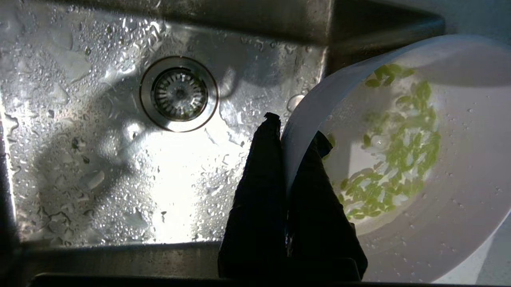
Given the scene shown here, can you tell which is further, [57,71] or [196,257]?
[196,257]

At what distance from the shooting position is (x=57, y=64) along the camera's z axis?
357 millimetres

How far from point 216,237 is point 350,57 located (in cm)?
38.0

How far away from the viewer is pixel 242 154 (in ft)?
1.484

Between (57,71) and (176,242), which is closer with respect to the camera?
(57,71)

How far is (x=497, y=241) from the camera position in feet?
1.105

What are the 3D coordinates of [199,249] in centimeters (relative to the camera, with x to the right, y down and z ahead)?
(-10.3, 18.8, 47.7)

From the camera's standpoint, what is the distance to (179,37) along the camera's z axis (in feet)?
1.247

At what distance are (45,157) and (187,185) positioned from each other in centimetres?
21.4

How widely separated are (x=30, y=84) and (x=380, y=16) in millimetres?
452

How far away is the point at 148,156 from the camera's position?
420 mm

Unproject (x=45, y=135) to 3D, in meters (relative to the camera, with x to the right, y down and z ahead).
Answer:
(-0.309, -0.019, 0.380)

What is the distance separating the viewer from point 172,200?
449 mm

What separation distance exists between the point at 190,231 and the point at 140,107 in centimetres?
23.4

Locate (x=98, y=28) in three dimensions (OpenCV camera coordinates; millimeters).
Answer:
(-217, -166, 355)

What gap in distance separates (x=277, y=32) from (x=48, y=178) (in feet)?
1.376

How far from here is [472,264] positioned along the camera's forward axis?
1.157 ft

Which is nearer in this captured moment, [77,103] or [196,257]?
[77,103]

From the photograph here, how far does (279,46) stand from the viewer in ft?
1.353

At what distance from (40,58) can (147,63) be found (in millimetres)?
138

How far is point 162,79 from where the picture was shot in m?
0.393
